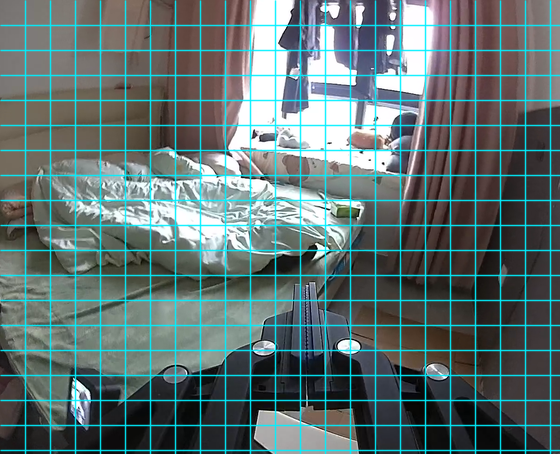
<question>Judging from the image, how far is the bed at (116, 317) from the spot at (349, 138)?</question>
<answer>7.2 feet</answer>
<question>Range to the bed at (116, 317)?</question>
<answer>2.1 feet</answer>
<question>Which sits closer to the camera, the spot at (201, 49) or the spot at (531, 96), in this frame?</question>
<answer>The spot at (531, 96)</answer>
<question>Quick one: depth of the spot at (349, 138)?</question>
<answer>7.5 feet</answer>
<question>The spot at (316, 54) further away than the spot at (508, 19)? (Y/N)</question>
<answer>Y</answer>
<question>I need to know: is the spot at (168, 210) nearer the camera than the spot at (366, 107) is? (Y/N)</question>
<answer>Y</answer>
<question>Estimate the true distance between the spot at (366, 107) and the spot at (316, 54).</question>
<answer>2.3 feet</answer>
